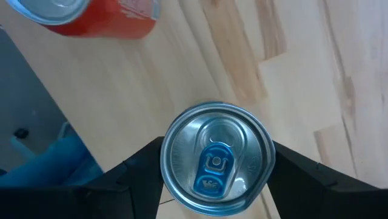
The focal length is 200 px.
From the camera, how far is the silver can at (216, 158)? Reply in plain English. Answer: It's roughly 8.6 cm from the lens.
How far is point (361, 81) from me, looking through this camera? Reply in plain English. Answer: Its depth is about 26.6 cm.
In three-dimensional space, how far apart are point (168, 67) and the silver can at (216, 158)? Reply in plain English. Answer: I get 16.6 cm.
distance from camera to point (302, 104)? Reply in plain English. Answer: Estimated at 28.2 cm.
